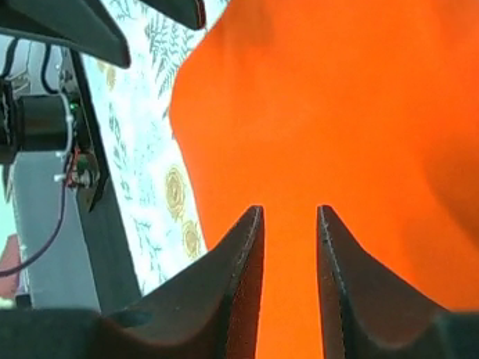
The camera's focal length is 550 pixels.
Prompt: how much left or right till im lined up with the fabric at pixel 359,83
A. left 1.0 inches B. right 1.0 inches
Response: B.

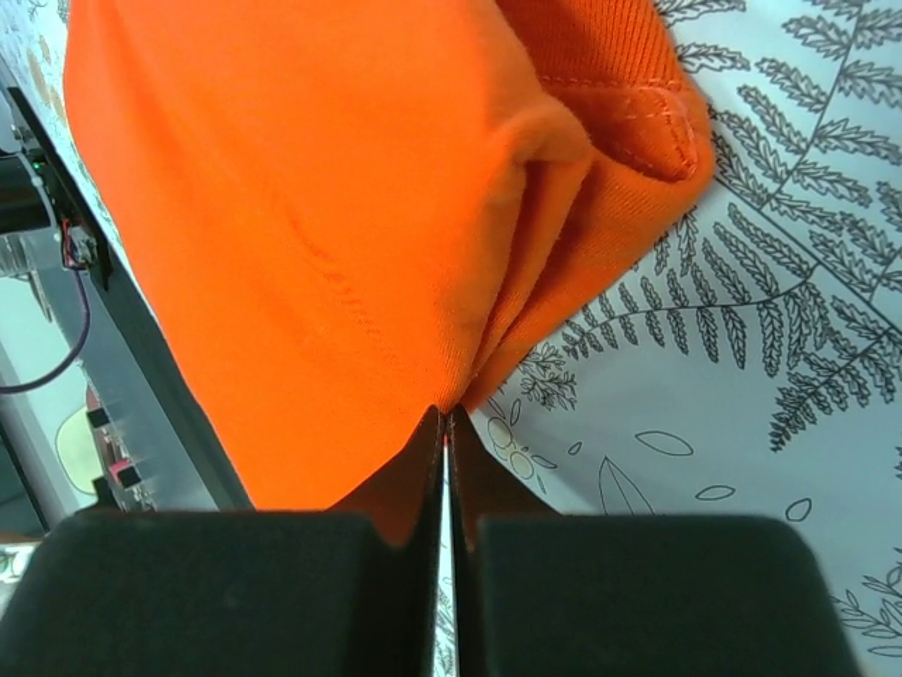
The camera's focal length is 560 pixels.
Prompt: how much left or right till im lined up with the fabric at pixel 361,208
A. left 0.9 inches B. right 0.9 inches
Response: A.

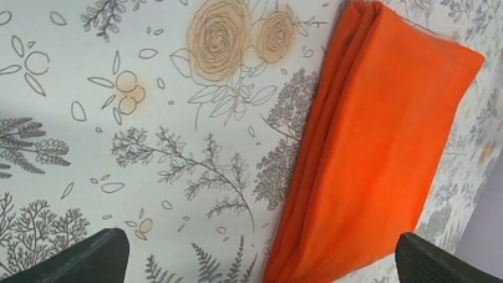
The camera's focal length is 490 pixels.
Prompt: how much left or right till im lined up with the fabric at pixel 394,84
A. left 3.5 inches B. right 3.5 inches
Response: B.

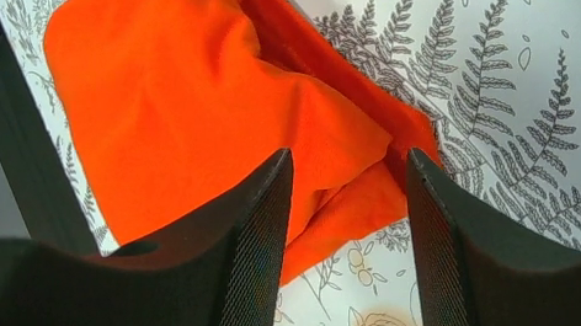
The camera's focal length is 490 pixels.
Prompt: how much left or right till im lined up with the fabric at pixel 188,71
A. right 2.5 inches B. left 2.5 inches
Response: B.

